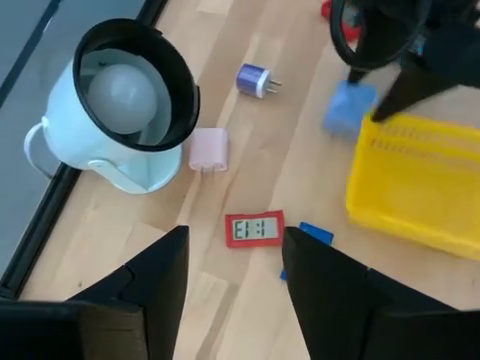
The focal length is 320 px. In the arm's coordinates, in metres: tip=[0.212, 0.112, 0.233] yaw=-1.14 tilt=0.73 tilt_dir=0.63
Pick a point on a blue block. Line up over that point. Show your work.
Blue block: pixel (354, 99)
Where the gripper would land: (258, 285)
Offset right in the picture: about 0.121 m
Offset up in the picture: about 0.195 m
Picture right, in the arm's axes = (cos(yaw), sin(yaw)) = (cos(-1.14), sin(-1.14)) = (0.418, -0.909)
Picture up, in the arm's axes = (-sin(yaw), cos(yaw)) = (0.909, 0.418)
Move = offset right * picture right + offset up * picture up = 0.121 * (0.418, -0.909) + 0.195 * (0.909, 0.418) = (0.228, -0.028) m
Goal = tip + move = (0.212, 0.112) + (0.228, -0.028) = (0.440, 0.084) m
Length of the move = sqrt(0.228^2 + (-0.028)^2) = 0.230 m
Already lined up (within 0.02 m)? 0.230 >= 0.02, so no
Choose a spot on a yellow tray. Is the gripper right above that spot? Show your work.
Yellow tray: pixel (434, 190)
Where the gripper would land: (258, 285)
Offset right in the picture: about 0.187 m
Offset up in the picture: about 0.090 m
Picture right, in the arm's axes = (cos(yaw), sin(yaw)) = (cos(-1.14), sin(-1.14)) = (0.418, -0.909)
Picture up, in the arm's axes = (-sin(yaw), cos(yaw)) = (0.909, 0.418)
Move = offset right * picture right + offset up * picture up = 0.187 * (0.418, -0.909) + 0.090 * (0.909, 0.418) = (0.160, -0.132) m
Goal = tip + move = (0.212, 0.112) + (0.160, -0.132) = (0.372, -0.020) m
Length of the move = sqrt(0.160^2 + (-0.132)^2) = 0.207 m
Lined up (within 0.02 m)? 0.207 >= 0.02, so no
